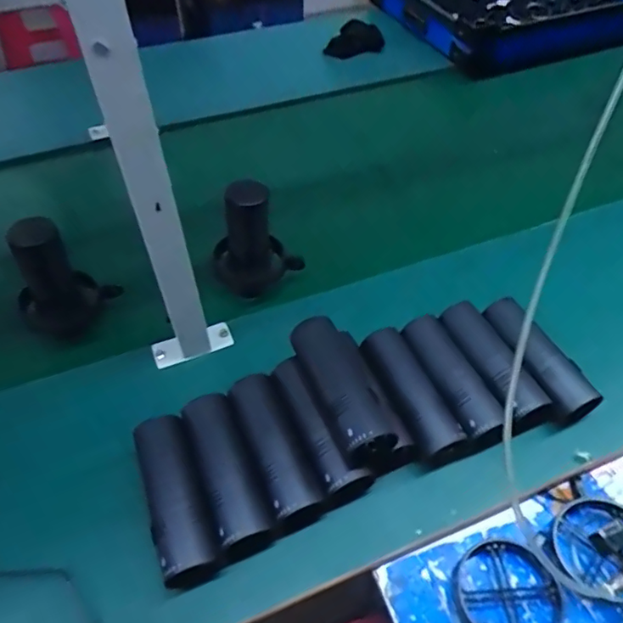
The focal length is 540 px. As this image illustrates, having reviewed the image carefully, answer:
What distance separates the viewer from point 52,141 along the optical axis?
3.389ft

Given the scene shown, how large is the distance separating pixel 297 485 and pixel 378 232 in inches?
22.79

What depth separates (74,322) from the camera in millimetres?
726

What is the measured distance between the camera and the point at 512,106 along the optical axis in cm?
102.2

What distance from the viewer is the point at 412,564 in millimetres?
547

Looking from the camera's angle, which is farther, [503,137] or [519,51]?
[519,51]

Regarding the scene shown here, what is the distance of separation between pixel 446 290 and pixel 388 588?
431 mm

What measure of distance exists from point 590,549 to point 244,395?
1.313 feet

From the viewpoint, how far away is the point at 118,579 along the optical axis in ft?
1.703

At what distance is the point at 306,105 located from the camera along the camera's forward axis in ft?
3.595

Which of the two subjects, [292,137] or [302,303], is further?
[292,137]

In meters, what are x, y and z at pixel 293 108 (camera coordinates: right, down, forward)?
(-0.037, -0.408, 1.080)

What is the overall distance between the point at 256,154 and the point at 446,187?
1.405 feet

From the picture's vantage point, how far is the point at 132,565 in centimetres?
52.7

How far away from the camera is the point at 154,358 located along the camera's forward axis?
2.209ft

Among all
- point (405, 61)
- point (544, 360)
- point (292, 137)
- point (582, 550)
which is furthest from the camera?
point (405, 61)

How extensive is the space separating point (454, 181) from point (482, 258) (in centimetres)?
29.3

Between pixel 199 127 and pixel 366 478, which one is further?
pixel 199 127

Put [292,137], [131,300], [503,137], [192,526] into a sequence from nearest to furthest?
[192,526] → [131,300] → [503,137] → [292,137]

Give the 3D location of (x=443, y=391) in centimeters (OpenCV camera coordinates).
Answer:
(14.8, 9.0, 60.4)

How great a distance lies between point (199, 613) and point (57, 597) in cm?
13.9

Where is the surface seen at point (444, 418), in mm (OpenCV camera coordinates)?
(144, 116, 582)

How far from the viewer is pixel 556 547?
558 millimetres
